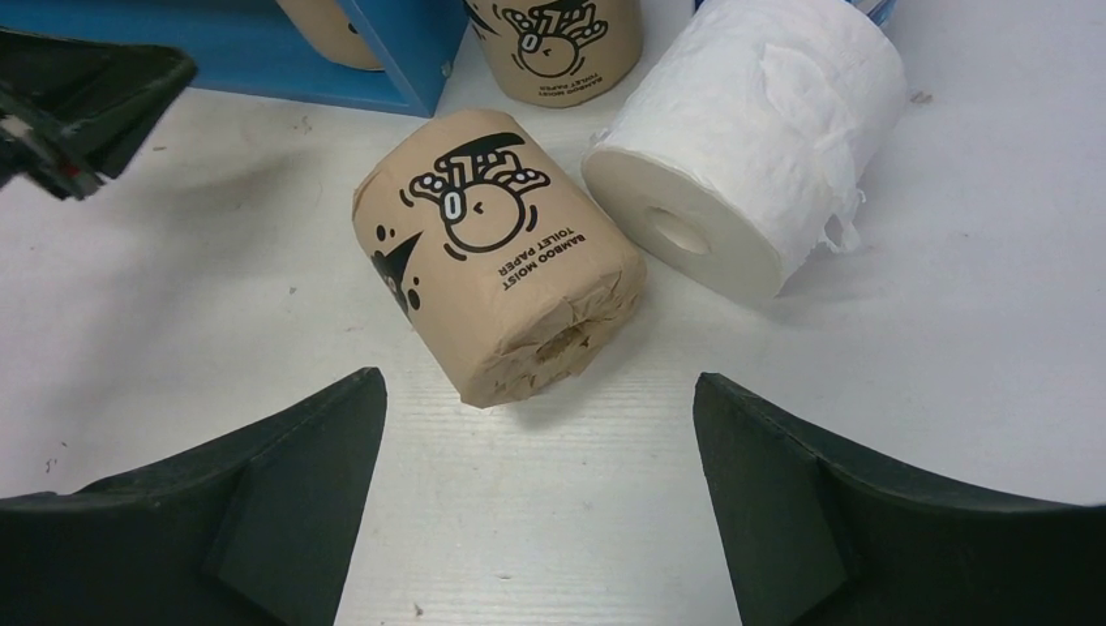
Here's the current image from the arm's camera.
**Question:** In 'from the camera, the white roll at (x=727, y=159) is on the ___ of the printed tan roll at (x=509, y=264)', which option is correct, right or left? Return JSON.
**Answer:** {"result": "right"}

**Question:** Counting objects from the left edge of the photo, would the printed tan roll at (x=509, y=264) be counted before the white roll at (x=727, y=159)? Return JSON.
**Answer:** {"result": "yes"}

